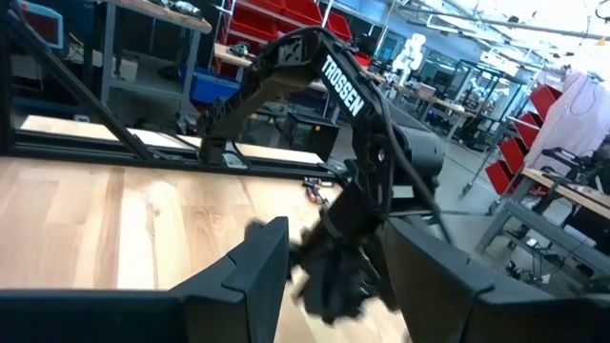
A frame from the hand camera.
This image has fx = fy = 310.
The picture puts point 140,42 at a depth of 3.04 metres.
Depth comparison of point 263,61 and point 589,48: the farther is point 589,48.
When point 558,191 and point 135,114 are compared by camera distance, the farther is point 135,114.
